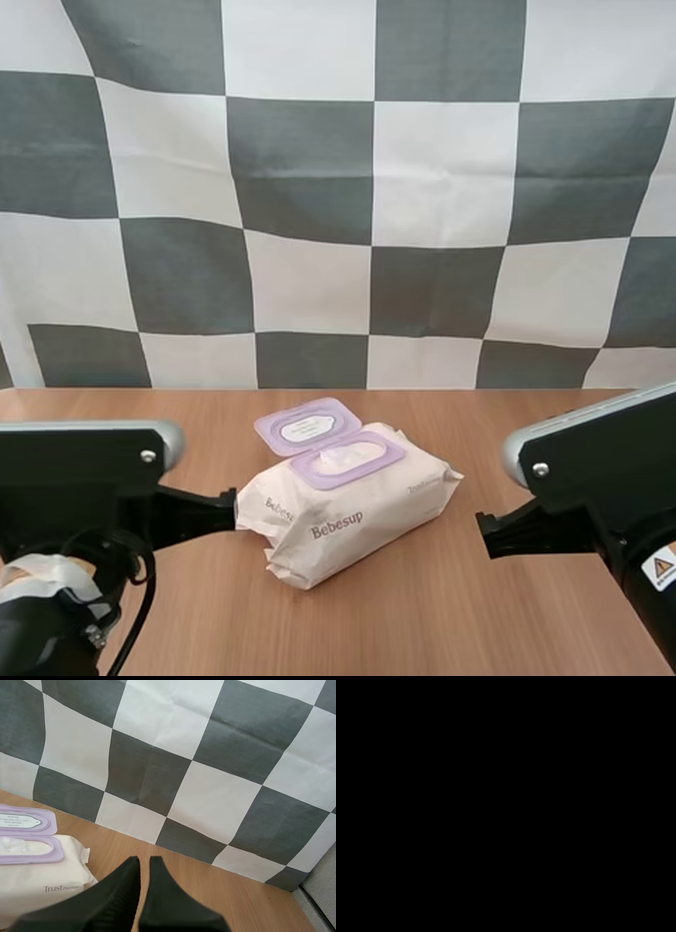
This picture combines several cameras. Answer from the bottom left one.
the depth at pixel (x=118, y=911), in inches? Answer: Maybe 2.8 in.
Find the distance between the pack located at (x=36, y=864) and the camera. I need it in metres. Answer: Depth: 0.249 m.
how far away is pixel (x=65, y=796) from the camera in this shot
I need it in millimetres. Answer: Pixel (x=65, y=796) sits about 477 mm away.
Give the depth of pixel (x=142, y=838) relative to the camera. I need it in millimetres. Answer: Its depth is about 509 mm.
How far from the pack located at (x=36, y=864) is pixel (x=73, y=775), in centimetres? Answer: Close to 25.9 cm.
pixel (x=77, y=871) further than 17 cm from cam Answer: Yes.
